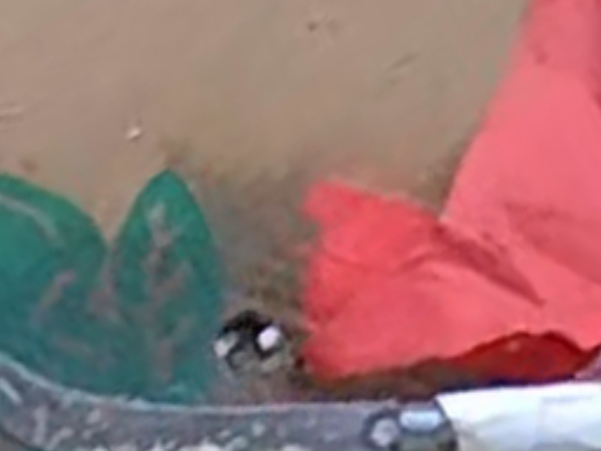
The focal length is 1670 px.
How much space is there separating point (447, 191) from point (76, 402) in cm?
12.1

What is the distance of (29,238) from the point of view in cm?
47.0

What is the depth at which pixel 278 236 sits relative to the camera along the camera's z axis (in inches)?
18.67

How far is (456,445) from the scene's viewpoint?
430 millimetres

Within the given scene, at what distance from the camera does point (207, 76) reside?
49.6 centimetres

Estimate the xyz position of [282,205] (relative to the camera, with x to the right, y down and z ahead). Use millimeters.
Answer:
(-5, -6, 477)

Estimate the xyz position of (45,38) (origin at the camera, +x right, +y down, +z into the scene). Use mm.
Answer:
(-76, -56, 499)

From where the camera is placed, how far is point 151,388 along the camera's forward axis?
45.3 centimetres

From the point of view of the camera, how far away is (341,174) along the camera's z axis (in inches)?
18.88

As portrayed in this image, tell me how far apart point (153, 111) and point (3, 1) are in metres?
0.059

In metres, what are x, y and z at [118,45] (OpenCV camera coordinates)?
(-0.054, -0.054, 0.500)

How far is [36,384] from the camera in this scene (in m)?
0.450

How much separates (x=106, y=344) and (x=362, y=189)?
84mm

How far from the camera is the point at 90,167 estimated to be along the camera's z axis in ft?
1.582

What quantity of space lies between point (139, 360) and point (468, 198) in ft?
0.339

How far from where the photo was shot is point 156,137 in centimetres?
48.6

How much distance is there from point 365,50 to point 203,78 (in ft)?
0.160

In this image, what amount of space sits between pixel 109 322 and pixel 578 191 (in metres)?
0.136
